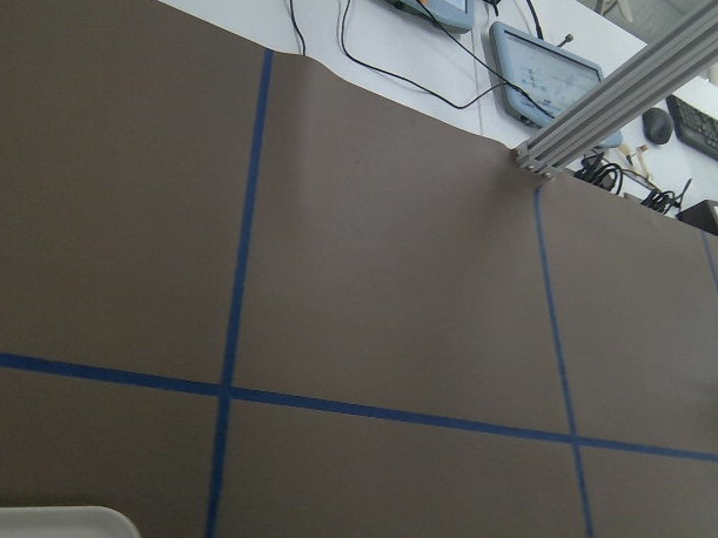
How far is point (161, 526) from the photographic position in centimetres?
38.6

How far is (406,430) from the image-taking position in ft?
1.523

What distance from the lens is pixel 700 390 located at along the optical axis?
1.864ft

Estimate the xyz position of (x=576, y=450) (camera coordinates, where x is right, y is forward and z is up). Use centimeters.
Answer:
(19.9, 49.9, -16.7)

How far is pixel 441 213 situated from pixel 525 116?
10.85 inches

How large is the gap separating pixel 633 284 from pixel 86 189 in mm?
566

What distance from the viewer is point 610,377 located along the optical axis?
1.783ft

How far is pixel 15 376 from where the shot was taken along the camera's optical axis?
1.320ft

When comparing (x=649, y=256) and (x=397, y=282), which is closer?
(x=397, y=282)

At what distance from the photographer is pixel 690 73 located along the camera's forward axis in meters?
0.552

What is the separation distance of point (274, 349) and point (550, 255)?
1.043 ft

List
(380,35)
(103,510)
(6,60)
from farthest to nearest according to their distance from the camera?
(380,35) → (6,60) → (103,510)

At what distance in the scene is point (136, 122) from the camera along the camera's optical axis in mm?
522

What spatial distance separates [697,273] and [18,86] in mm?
749

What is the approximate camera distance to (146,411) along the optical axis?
416 millimetres

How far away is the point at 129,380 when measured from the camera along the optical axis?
42.3 centimetres

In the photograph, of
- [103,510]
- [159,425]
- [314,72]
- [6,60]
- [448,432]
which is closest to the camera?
[103,510]

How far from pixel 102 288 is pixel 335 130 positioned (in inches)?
11.07

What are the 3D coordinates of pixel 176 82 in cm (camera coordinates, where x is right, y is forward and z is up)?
(-18.4, 55.4, 18.8)

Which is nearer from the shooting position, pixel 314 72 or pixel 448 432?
pixel 448 432

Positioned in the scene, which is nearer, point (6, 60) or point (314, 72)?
point (6, 60)

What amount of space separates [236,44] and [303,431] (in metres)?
0.418

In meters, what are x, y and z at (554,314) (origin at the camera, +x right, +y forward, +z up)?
(0.200, 0.558, -0.046)
